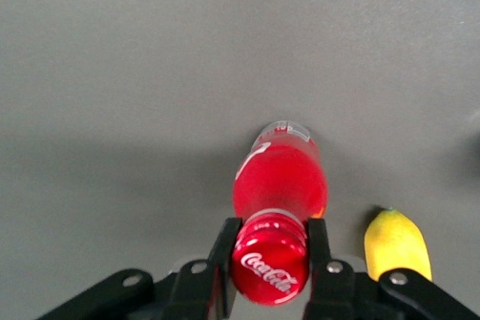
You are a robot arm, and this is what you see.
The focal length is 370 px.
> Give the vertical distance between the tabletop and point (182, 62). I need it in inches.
0.0
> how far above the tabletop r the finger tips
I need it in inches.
6.5
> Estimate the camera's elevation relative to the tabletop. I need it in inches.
12.4
